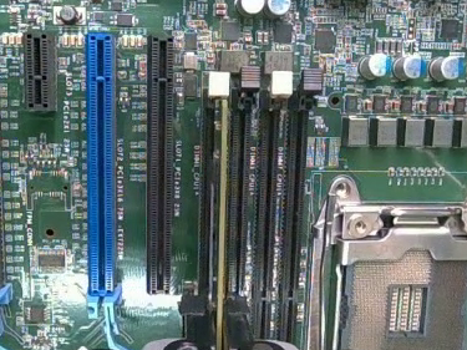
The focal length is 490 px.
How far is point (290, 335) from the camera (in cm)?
18.7
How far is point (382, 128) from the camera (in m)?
0.176
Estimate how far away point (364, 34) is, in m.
0.177
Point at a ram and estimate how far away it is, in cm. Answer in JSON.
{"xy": [221, 232], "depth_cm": 17.4}
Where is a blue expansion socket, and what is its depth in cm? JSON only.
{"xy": [100, 157], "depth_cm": 17.2}
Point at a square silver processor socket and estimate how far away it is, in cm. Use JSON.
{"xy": [410, 295], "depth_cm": 19.0}
